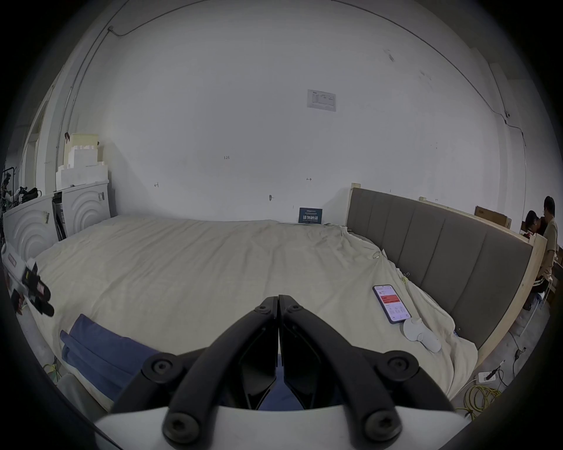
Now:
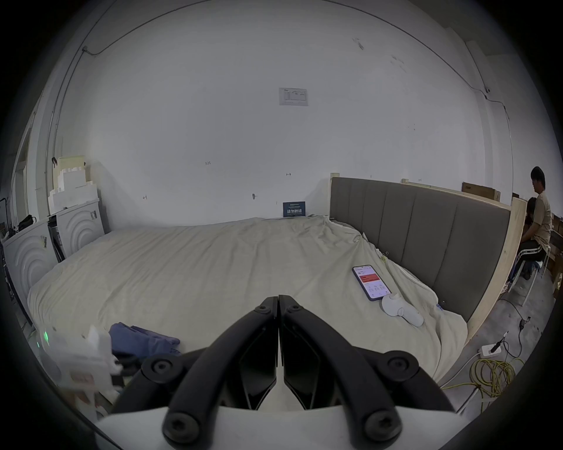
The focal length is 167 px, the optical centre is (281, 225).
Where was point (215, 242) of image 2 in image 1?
[227, 241]
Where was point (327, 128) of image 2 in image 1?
[353, 136]
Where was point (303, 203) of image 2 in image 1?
[320, 210]
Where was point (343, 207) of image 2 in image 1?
[363, 220]
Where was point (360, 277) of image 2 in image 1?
[381, 297]
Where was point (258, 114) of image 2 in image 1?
[284, 113]
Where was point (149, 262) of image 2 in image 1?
[154, 255]
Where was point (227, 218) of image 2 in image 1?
[241, 217]
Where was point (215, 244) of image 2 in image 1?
[227, 244]
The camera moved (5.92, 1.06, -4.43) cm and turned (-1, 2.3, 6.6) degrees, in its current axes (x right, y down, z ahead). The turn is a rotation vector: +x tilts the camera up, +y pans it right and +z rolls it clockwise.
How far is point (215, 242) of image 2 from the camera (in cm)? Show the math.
In image 1: (227, 241)
Lens distortion: small
Without the rotation = (227, 241) rotated by (1, -2.3, -6.6) degrees = (222, 245)
Parallax in x = 222 − 215 = 7 px, too small to triangulate
Depth by eye ≈ 82.1 cm
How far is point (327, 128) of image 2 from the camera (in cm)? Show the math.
In image 1: (353, 136)
Lens distortion: too large to triangulate
Depth by eye ≈ 114.3 cm
